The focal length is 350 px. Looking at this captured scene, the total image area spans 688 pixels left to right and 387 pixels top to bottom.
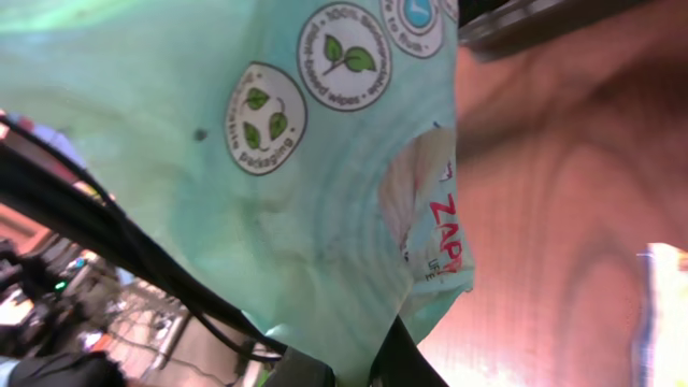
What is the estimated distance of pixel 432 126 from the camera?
7.7 cm

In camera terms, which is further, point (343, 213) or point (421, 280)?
point (421, 280)

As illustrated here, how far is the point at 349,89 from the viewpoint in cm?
6.6

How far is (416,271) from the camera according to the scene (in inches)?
3.52

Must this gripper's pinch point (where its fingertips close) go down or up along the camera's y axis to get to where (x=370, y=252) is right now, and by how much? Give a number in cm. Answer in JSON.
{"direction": "up", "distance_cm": 2.3}

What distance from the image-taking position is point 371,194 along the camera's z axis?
0.070m

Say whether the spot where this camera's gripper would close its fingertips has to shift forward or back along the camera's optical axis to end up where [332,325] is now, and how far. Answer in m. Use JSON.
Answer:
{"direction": "back", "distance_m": 0.028}

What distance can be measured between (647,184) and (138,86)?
0.322 m

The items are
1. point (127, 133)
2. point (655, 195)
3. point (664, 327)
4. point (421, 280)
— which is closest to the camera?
point (127, 133)

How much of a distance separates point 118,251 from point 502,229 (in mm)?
286

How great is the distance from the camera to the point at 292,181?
6.6cm

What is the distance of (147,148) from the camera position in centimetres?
6.0

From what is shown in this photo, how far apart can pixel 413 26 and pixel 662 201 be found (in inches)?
10.63

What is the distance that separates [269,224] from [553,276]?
257mm

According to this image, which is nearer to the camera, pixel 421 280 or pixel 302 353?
pixel 302 353

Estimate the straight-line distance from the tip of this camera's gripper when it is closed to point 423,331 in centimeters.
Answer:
2.4

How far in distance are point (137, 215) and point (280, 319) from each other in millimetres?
32

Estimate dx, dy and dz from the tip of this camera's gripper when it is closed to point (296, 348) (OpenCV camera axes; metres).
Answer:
(-0.008, -0.005, -0.029)

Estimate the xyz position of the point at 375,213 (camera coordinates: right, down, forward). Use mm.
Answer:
(7, 4, 70)

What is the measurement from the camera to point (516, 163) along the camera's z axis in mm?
340

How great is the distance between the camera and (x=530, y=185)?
31.5 cm

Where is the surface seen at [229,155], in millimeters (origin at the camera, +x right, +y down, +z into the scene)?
(-20, -6, 62)

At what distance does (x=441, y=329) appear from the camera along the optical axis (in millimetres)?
280

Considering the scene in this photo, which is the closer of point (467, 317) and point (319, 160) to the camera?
point (319, 160)

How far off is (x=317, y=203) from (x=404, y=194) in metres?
0.021

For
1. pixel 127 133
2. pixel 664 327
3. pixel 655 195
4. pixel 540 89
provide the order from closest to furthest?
pixel 127 133, pixel 664 327, pixel 655 195, pixel 540 89

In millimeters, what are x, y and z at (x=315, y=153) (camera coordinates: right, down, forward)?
(-5, -7, 67)
